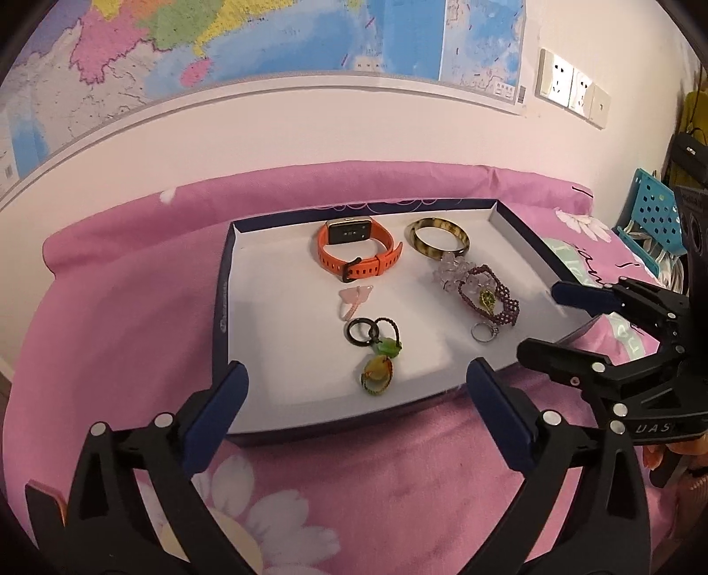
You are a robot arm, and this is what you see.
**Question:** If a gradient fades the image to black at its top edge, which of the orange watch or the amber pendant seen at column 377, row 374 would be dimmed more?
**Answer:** the orange watch

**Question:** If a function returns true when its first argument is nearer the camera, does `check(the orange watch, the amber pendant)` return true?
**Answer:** no

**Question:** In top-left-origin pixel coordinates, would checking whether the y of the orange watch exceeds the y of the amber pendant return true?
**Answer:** no

